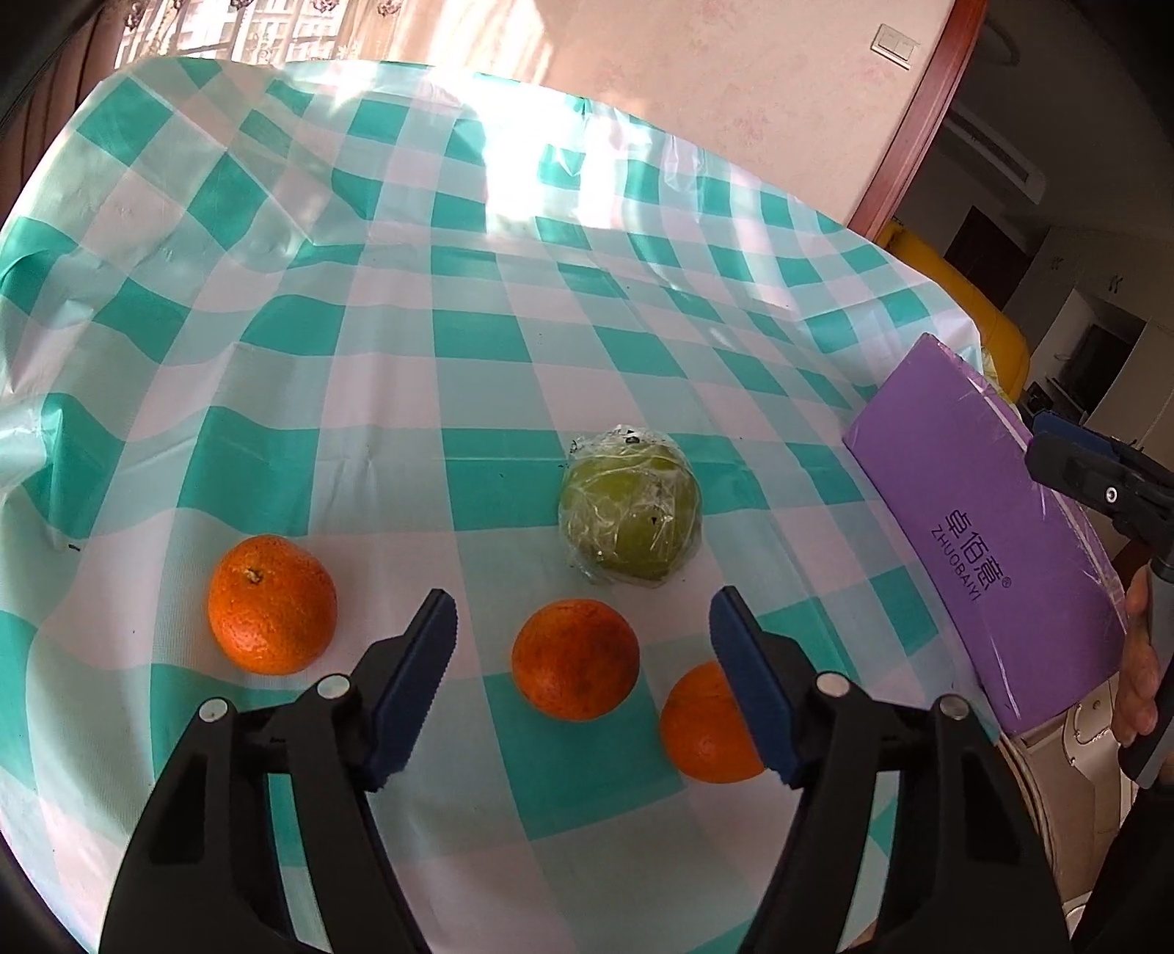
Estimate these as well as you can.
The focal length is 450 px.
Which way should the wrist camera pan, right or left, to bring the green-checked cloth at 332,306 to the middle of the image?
left

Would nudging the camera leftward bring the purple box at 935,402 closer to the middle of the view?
no

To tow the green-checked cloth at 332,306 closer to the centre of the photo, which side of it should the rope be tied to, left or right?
right

